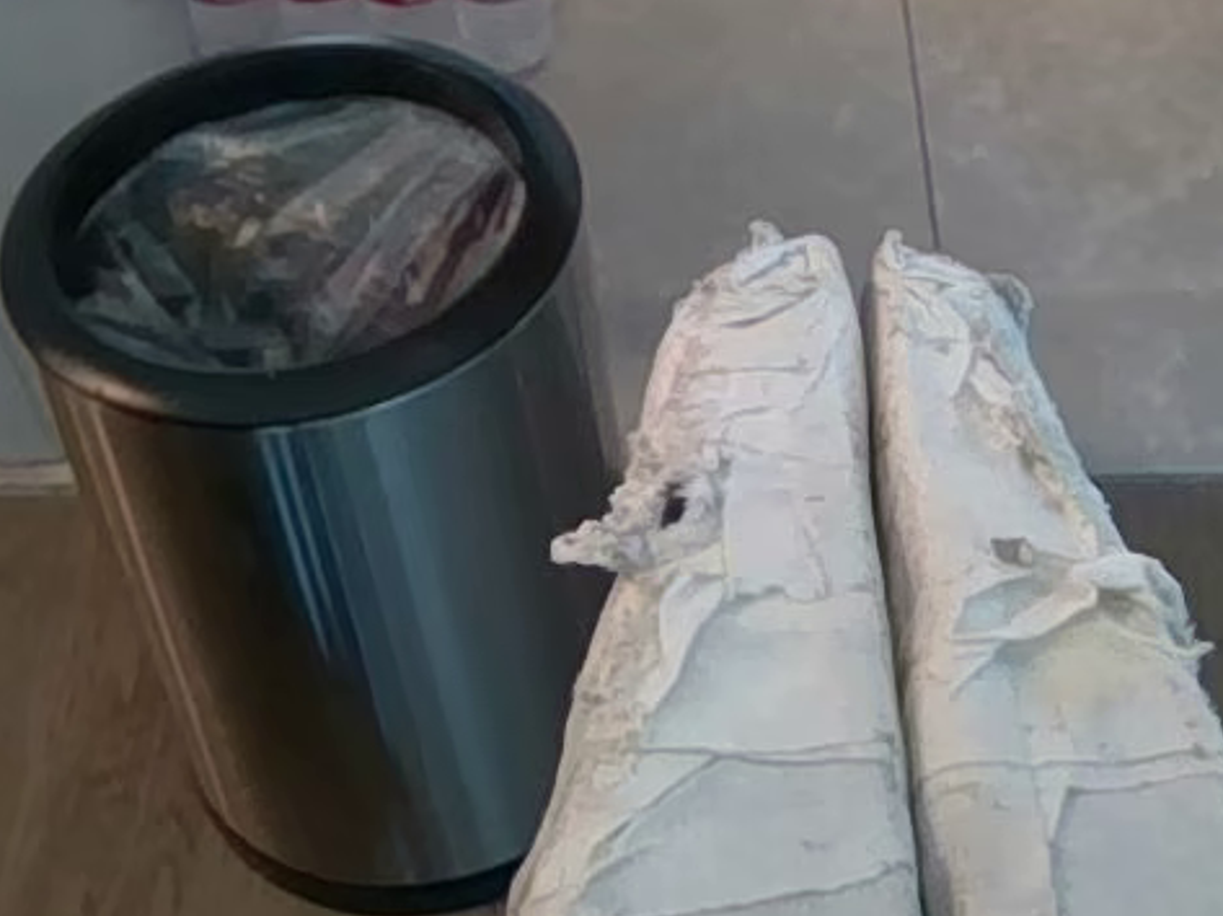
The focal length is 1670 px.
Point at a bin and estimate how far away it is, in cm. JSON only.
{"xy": [340, 498], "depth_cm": 56.7}
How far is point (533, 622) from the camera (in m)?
0.666
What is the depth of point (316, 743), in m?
0.669
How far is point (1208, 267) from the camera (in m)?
1.044
